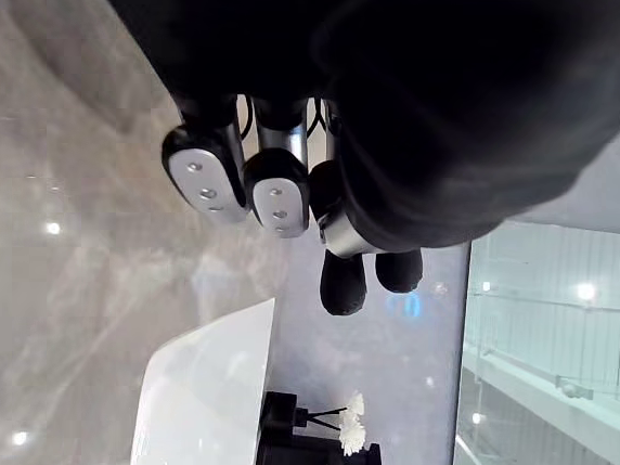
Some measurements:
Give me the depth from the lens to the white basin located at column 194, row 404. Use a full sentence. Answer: In this image, the depth of the white basin located at column 194, row 404 is roughly 7.6 inches.
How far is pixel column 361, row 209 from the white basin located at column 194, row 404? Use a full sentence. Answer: A string stretched from pixel column 361, row 209 to the white basin located at column 194, row 404 would measure 6.9 inches.
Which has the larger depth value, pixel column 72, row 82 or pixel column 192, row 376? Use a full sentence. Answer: From the camera's viewpoint, the farther of pixel column 72, row 82 and pixel column 192, row 376 is pixel column 192, row 376.
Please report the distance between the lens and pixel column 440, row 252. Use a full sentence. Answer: The distance between the lens and pixel column 440, row 252 is 22.9 inches.
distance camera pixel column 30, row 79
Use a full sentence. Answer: From the lens, pixel column 30, row 79 is about 2.7 inches away.
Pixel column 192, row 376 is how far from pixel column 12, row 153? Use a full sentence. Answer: distance from pixel column 12, row 153 to pixel column 192, row 376 is roughly 6.0 inches
